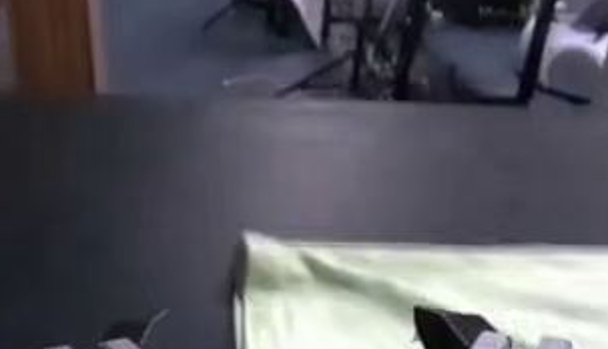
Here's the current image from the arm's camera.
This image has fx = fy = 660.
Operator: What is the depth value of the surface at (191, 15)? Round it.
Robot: ~3.51 m.
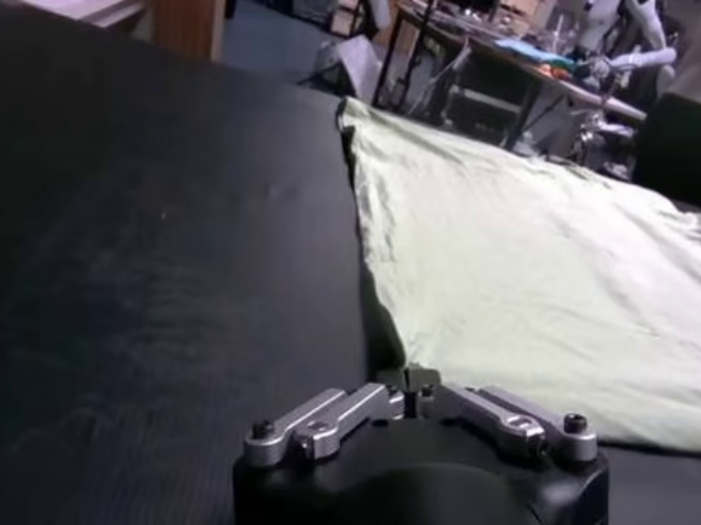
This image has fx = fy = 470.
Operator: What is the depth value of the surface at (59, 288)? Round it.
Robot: ~0.22 m.
